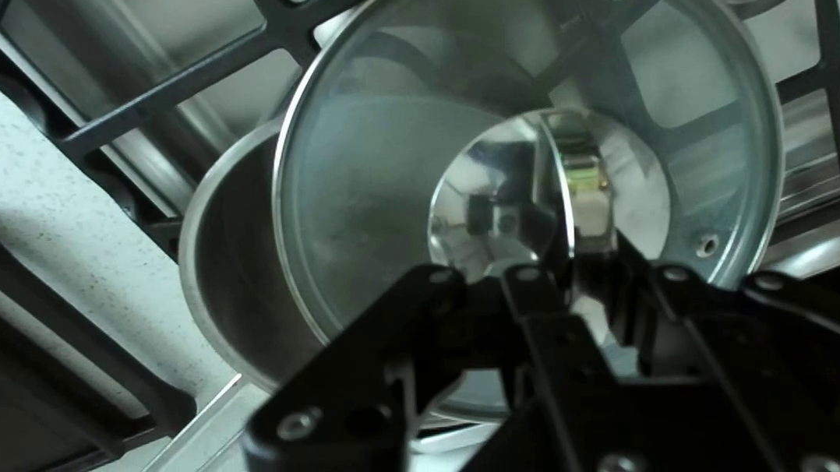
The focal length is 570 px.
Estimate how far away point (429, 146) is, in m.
0.192
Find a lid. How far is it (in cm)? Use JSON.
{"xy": [546, 22], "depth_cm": 18.1}
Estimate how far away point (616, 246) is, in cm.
15.5
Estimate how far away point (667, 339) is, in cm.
11.9
